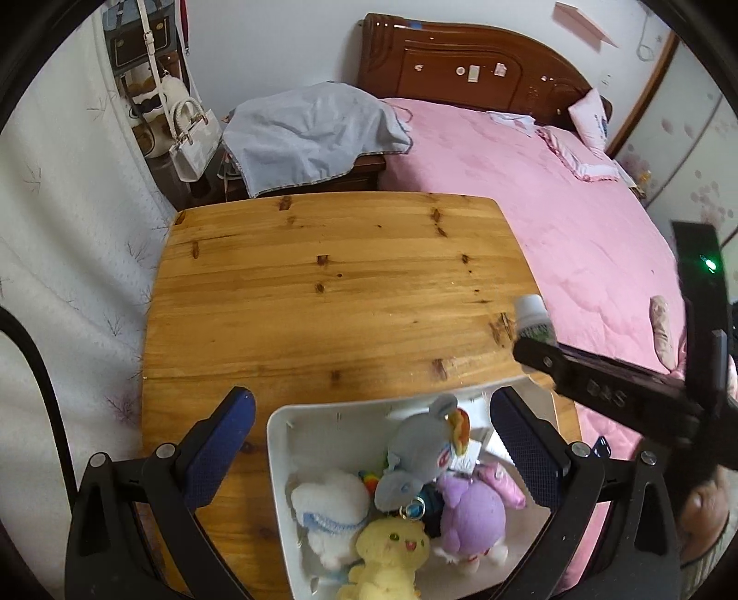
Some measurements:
A string stretched from the pink bed at (554, 208) to the grey plush at (420, 443) would measure 92.3 cm.
A string stretched from pixel (445, 537) to the grey cloth at (305, 134) would measure 92.7 cm.
A string stretched from the bottle at (533, 316) to pixel (207, 116) would measure 90.3 cm.
A string stretched from pixel (393, 251) to pixel (353, 489) would measure 33.9 cm.
A string stretched from pixel (589, 242) to pixel (490, 147) would measure 49.6 cm.
Seen from the camera, the grey plush at (420, 443) lies at a depth of 23.7 cm.
Looking through the camera, the grey cloth at (305, 134) is about 70.1 cm away.
